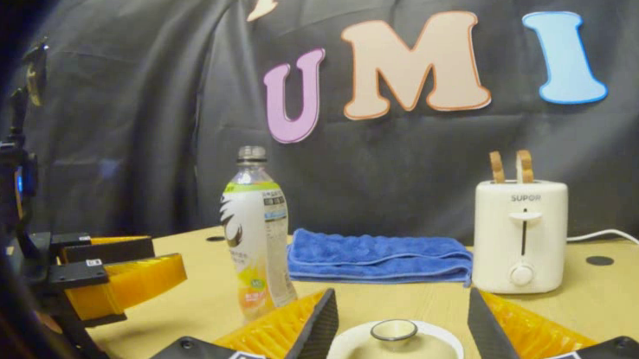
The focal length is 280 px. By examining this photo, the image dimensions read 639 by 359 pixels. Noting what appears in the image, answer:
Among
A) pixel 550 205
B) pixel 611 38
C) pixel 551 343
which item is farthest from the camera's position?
pixel 611 38

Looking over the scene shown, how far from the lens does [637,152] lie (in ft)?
0.997

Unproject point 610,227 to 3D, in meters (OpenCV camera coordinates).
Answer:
(0.646, 0.131, 0.358)

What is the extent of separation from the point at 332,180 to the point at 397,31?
509 millimetres

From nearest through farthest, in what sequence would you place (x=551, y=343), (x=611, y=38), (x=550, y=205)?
(x=551, y=343) < (x=550, y=205) < (x=611, y=38)

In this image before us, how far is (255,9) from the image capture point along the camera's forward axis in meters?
1.033

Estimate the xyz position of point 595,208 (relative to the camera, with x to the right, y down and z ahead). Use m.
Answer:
(0.603, 0.078, 0.386)

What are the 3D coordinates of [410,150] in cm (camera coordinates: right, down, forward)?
(22.5, -8.2, 65.7)

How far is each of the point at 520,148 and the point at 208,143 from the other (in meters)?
1.013

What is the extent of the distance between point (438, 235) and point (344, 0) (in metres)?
0.881

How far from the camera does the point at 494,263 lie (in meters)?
0.300

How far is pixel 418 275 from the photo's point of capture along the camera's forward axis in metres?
0.392

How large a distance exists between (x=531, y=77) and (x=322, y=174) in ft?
2.095

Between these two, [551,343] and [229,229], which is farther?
[229,229]

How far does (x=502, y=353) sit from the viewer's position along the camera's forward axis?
6.7cm

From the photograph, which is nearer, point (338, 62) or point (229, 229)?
point (229, 229)

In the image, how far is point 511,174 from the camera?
527 millimetres

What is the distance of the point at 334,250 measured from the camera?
0.489 meters

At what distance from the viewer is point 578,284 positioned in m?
0.245

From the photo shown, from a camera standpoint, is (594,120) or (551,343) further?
(594,120)

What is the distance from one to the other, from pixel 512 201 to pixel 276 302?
0.313 metres

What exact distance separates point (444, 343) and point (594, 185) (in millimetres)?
590

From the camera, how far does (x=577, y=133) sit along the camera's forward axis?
41.0 cm
